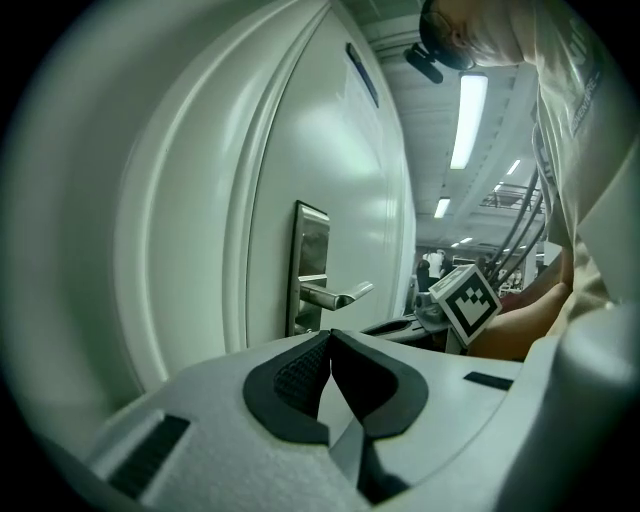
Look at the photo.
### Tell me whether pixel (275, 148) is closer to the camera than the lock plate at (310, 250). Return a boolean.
True

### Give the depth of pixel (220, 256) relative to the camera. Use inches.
Approximately 4.5 in

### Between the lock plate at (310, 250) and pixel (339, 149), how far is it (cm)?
Approximately 21.9 cm

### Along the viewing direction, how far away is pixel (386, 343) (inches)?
Approximately 3.1 in

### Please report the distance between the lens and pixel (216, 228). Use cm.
Approximately 10.8 cm

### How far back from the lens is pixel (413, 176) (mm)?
Approximately 2187 mm

